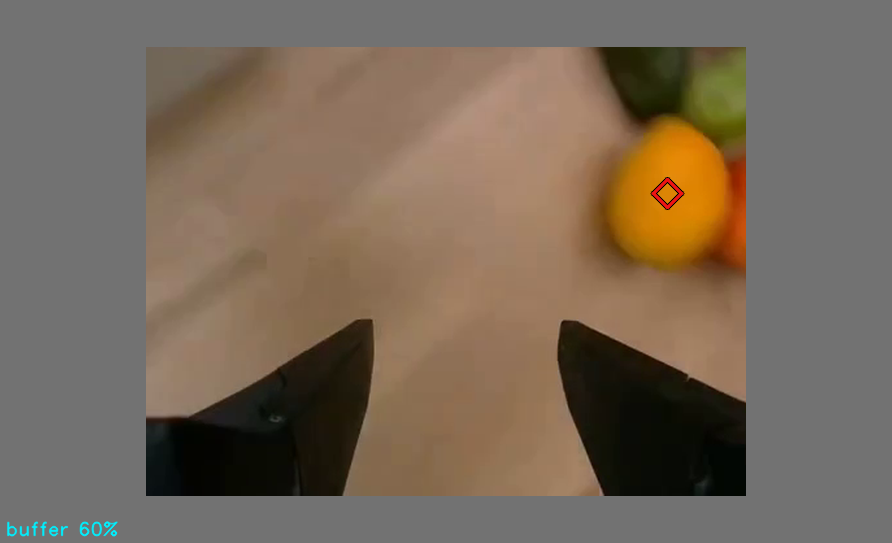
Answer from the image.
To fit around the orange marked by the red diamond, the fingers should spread 7.6 cm.
